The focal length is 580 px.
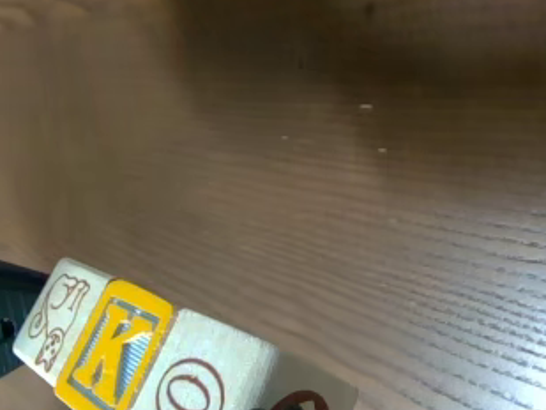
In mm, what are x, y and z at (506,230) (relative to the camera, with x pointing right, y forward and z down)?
(76, 188, 9)

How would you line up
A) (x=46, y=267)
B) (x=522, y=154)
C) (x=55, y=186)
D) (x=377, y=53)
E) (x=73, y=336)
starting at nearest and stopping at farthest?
(x=73, y=336) → (x=522, y=154) → (x=377, y=53) → (x=55, y=186) → (x=46, y=267)

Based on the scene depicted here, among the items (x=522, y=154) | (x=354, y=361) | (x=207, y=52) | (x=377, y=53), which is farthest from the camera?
(x=207, y=52)

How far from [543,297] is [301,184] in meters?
0.108

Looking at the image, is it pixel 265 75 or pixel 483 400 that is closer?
pixel 483 400

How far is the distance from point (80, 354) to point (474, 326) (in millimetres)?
133

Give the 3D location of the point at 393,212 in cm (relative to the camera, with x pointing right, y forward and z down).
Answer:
(4.5, 21.9, 0.3)

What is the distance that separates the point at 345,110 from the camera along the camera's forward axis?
0.231 m

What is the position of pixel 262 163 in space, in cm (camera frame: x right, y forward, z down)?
(-0.5, 26.8, -1.9)

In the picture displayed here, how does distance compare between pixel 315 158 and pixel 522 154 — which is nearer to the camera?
pixel 522 154

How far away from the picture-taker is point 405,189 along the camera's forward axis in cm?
21.4

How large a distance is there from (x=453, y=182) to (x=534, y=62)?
0.045 metres

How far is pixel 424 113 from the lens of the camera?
20.5 centimetres

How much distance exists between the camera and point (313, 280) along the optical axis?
0.251 m

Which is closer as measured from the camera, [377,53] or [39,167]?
[377,53]

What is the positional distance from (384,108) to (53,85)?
288 millimetres

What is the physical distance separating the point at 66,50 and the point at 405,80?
275 mm

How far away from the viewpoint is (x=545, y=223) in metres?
0.179

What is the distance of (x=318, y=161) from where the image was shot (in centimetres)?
24.3

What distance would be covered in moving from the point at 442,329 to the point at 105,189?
25.1 cm

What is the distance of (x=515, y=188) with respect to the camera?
0.185 meters

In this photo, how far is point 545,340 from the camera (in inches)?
7.15

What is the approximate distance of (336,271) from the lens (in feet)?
0.793
